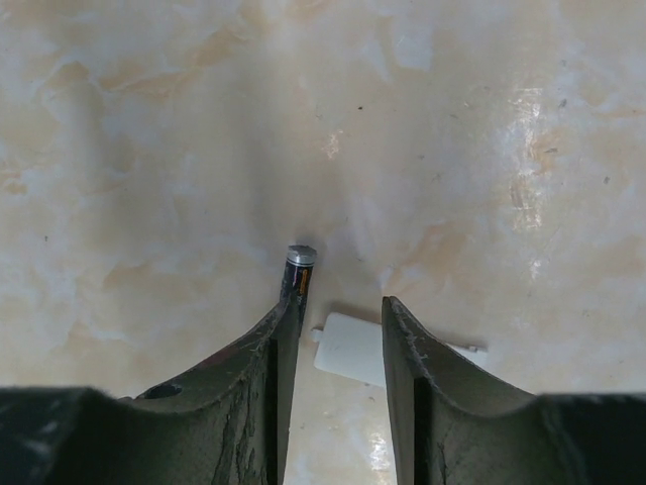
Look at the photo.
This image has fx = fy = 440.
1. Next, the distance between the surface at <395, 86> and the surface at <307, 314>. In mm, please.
86 mm
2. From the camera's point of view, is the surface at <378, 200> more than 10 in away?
no
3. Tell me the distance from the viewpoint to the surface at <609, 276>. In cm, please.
14.8 cm
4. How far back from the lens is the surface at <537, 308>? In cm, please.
15.4 cm
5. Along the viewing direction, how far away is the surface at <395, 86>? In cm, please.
13.9 cm
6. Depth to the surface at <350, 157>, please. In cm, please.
14.6 cm
